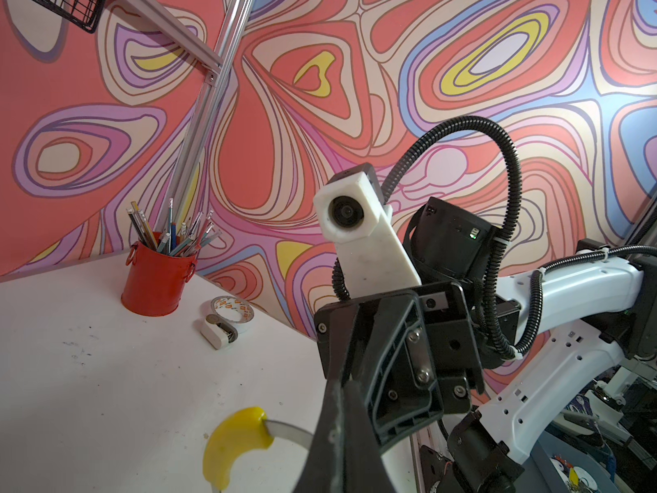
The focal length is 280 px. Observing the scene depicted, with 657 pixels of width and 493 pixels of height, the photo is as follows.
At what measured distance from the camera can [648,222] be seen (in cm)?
56.2

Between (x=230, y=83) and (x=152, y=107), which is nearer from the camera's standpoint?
(x=152, y=107)

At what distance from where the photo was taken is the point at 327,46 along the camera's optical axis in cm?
63.1

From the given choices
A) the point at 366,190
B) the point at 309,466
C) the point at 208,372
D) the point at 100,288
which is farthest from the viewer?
the point at 100,288

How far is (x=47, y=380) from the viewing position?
350 millimetres

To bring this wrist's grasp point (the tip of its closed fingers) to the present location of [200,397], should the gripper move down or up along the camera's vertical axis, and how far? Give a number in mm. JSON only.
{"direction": "down", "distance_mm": 156}

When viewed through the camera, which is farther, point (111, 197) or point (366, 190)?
point (111, 197)

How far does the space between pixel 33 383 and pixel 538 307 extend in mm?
570

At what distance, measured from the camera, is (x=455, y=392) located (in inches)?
6.12

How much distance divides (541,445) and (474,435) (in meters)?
0.445

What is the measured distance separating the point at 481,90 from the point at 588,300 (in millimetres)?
473

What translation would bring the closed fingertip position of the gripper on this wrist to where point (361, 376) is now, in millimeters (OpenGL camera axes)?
(11, -5, -29)

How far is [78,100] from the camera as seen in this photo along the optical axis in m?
0.463

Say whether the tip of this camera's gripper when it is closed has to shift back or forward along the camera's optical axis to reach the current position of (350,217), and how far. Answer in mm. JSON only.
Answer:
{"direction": "forward", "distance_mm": 70}

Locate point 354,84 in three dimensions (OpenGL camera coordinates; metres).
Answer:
(0.062, 0.352, -0.633)

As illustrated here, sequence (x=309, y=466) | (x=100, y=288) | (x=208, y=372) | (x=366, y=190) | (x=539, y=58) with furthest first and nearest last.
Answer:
(x=539, y=58)
(x=100, y=288)
(x=208, y=372)
(x=366, y=190)
(x=309, y=466)

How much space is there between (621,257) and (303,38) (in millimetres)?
713

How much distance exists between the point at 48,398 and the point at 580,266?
2.158 ft

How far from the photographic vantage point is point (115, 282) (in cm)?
54.7

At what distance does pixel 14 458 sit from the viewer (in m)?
0.280

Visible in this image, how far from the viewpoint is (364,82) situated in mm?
628

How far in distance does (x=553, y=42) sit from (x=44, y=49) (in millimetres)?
890

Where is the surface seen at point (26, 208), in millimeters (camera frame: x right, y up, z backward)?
(-482, 58, -465)

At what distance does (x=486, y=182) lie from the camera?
24.11 inches

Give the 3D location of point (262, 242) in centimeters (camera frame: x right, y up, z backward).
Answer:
(-17.2, 1.0, -73.9)

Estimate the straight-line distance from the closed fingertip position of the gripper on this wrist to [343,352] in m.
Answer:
0.045

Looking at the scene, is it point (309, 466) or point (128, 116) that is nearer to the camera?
point (309, 466)
